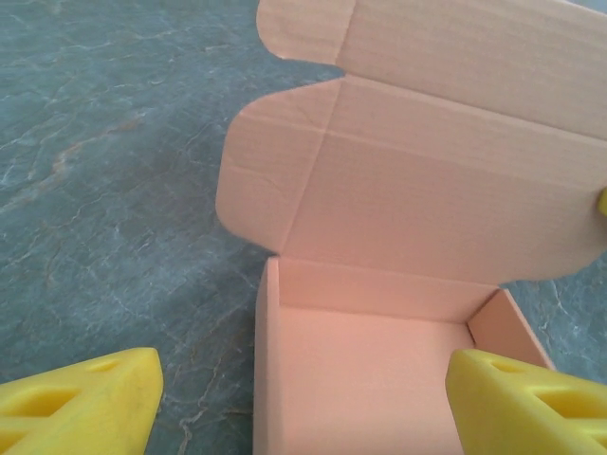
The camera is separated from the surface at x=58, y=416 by 61 mm.
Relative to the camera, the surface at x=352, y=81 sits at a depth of 135 mm.
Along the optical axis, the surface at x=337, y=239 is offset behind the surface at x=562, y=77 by 49 mm.
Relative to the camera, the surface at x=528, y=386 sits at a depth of 70 mm.
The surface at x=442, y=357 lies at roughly 228 mm from the camera.
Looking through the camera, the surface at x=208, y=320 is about 215 mm away.
